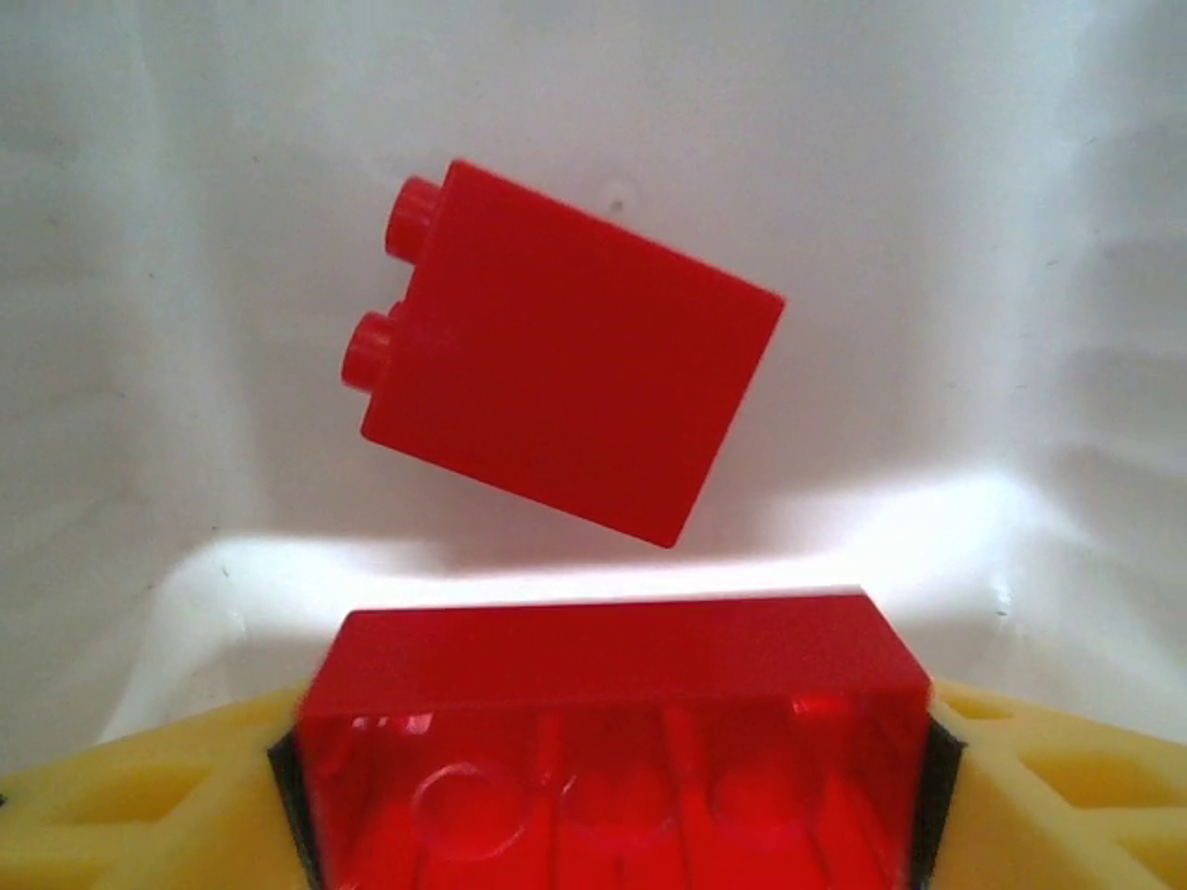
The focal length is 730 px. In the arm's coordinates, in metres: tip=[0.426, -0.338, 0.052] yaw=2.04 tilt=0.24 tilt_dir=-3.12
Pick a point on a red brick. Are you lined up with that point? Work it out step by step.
Red brick: at (612, 744)
Going straight down, the gripper lands at: (613, 710)
Gap right in the picture ~ -0.002 m
Gap up in the picture ~ 0.010 m (as if seen from straight overhead; perspective puts the point's pixel below the landing spot)
Picture right, in the arm's axes = (cos(yaw), sin(yaw)) = (cos(2.04), sin(2.04)) = (-0.452, 0.892)
Picture up, in the arm's axes = (-sin(yaw), cos(yaw)) = (-0.892, -0.452)
Move = gap right * picture right + gap up * picture up = -0.002 * (-0.452, 0.892) + 0.010 * (-0.892, -0.452) = (-0.008, -0.006) m
Target = tip + move = (0.426, -0.338) + (-0.008, -0.006) = (0.418, -0.344) m
Distance to move = sqrt((-0.008)**2 + (-0.006)**2) = 0.010 m
Lined up (within 0.02 m)? 0.010 < 0.02, so yes
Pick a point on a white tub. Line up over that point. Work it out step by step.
White tub: at (965, 167)
Going straight down, the gripper lands at: (613, 710)
Gap right in the picture ~ 0.056 m
Gap up in the picture ~ 0.069 m
Picture right, in the arm's axes = (cos(yaw), sin(yaw)) = (cos(2.04), sin(2.04)) = (-0.452, 0.892)
Picture up, in the arm's axes = (-sin(yaw), cos(yaw)) = (-0.892, -0.452)
Move = gap right * picture right + gap up * picture up = 0.056 * (-0.452, 0.892) + 0.069 * (-0.892, -0.452) = (-0.087, 0.019) m
Target = tip + move = (0.426, -0.338) + (-0.087, 0.019) = (0.339, -0.319) m
Distance to move = sqrt((-0.087)**2 + 0.019**2) = 0.089 m
Lined up already (within 0.02 m)? 0.089 >= 0.02, so no
